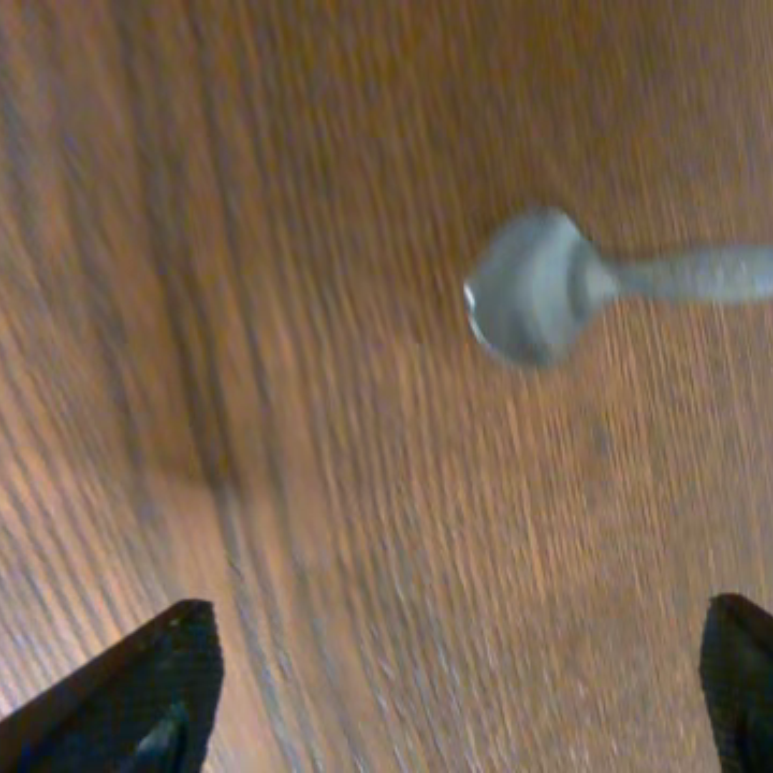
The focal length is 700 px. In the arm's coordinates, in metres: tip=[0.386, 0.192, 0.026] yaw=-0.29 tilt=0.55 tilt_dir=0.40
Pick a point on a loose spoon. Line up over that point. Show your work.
Loose spoon: at (638, 280)
Going straight down, the gripper lands at: (374, 547)
Error right in the picture ~ 0.057 m
Error up in the picture ~ 0.050 m
Picture right, in the arm's axes = (cos(yaw), sin(yaw)) = (cos(-0.29), sin(-0.29)) = (0.958, -0.286)
Picture up, in the arm's axes = (-sin(yaw), cos(yaw)) = (0.286, 0.958)
Move = error right * picture right + error up * picture up = 0.057 * (0.958, -0.286) + 0.050 * (0.286, 0.958) = (0.069, 0.032) m
Target = tip + move = (0.386, 0.192) + (0.069, 0.032) = (0.455, 0.224) m
Length of the move = sqrt(0.069**2 + 0.032**2) = 0.076 m
Lined up before the move (within 0.02 m)? 0.076 >= 0.02, so no
